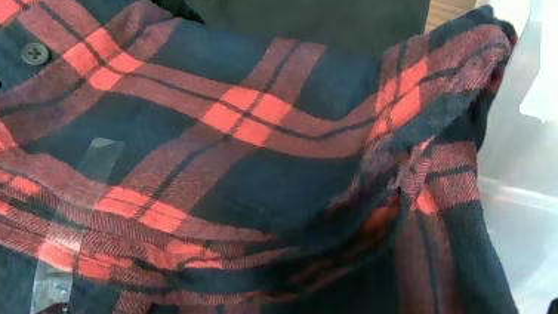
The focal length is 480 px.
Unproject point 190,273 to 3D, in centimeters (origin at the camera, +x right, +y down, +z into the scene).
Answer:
(-3.1, 4.1, 17.0)

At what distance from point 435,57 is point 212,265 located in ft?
0.379

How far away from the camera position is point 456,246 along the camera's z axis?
0.579 feet

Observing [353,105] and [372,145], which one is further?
[353,105]

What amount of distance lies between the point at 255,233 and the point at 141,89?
95 millimetres

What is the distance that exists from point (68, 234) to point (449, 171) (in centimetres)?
13.9

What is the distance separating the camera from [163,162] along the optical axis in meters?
0.192

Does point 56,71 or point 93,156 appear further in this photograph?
point 56,71

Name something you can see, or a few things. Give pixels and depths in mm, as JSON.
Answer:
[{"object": "folded red plaid shirt", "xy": [167, 171], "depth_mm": 190}]

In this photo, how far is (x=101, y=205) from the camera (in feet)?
0.581

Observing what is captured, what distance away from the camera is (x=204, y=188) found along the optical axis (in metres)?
0.187

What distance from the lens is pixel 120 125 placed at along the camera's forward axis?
0.207 meters

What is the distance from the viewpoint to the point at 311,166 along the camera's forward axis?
0.197 metres

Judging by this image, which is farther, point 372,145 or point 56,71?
point 56,71

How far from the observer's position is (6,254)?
166 mm

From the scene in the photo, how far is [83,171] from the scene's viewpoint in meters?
0.186

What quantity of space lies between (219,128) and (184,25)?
0.249 feet

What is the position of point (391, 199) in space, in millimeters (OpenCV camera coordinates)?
(41, 15, 172)
